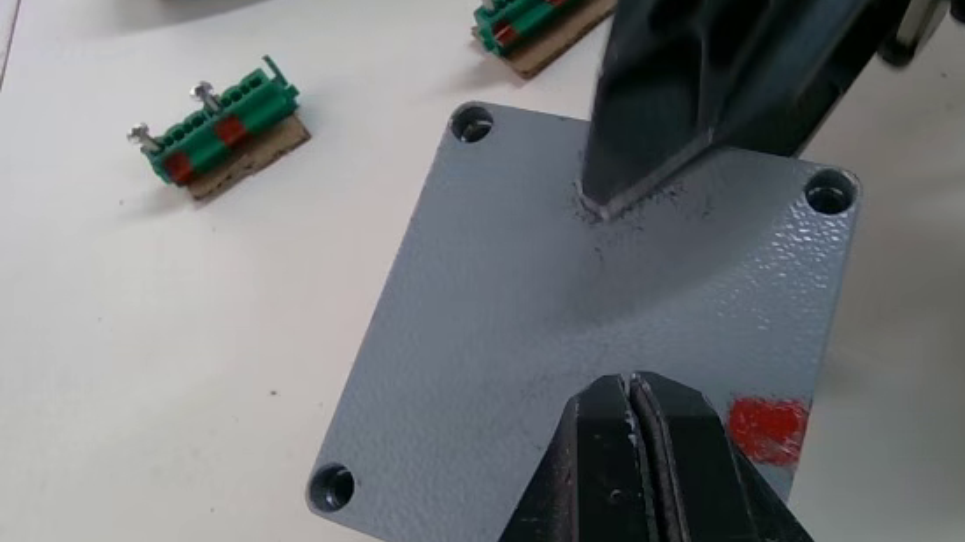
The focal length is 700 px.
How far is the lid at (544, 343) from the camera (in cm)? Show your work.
Actual size ≈ 7.1 cm
Edges: (378, 303), (809, 408)
Size in the image = √((809 - 378)² + (408 - 303)²) = 444 px
Distance = focal length · actual size / size in the image = 700 · 7.1 / 444 = 11.2 cm
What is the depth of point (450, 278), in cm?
11.8
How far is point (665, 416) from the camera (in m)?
0.081
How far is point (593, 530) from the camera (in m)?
0.063
